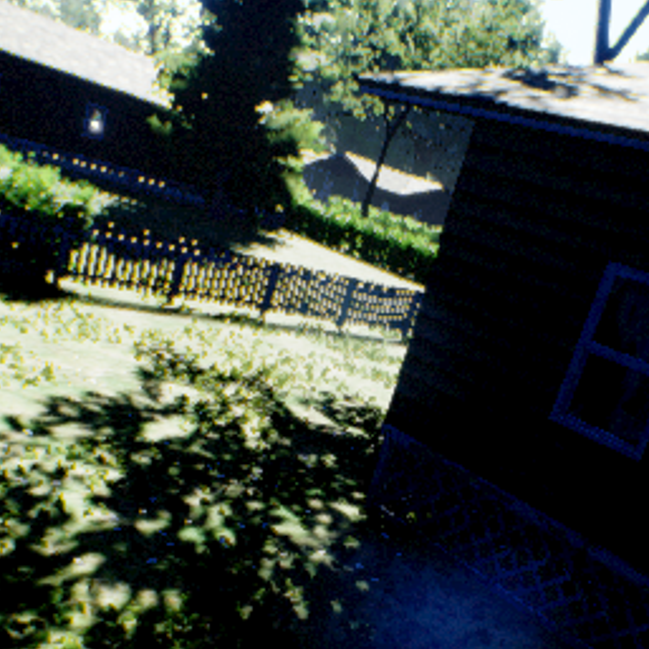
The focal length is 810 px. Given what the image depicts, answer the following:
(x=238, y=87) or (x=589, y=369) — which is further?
(x=238, y=87)

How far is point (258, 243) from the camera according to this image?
3789 centimetres

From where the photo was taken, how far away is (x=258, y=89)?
41119 millimetres

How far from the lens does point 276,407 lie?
12.7 metres

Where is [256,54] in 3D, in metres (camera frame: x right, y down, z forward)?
(-3.02, -12.45, 41.75)

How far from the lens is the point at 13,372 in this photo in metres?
10.8

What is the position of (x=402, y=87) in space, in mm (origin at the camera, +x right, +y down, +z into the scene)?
(766, -2129, 7943)

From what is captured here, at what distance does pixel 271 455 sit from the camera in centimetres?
1043

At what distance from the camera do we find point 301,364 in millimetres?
16167

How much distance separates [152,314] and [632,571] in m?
12.0

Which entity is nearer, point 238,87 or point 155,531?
point 155,531

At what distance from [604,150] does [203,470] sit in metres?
5.42

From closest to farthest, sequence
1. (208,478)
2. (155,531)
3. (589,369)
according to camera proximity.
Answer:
1. (155,531)
2. (208,478)
3. (589,369)

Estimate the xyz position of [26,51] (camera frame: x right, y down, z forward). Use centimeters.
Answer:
(-1282, -1147, 3928)

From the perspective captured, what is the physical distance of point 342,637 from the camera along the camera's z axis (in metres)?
6.44

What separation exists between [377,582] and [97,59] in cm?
4072

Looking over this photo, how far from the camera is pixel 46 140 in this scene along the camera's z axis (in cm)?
4139

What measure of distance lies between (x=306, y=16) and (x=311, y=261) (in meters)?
11.9

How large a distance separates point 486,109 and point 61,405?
6144 millimetres

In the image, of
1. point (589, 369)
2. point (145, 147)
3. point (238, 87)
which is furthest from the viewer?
point (145, 147)

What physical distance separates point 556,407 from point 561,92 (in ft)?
9.77

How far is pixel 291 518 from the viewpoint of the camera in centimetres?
860
